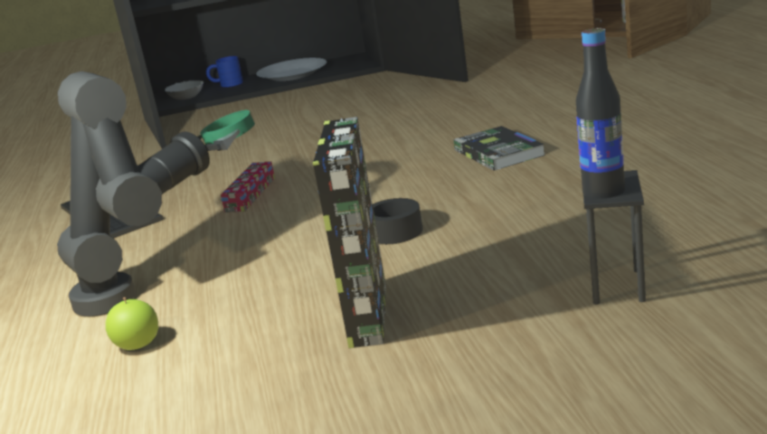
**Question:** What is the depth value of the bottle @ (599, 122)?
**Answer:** 1.23 meters

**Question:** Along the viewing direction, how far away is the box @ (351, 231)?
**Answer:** 1.25 meters

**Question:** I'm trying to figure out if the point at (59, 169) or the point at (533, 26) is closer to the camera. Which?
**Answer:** the point at (59, 169)

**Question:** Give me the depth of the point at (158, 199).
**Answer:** 1.50 meters

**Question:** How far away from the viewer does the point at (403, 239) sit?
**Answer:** 1.64 meters

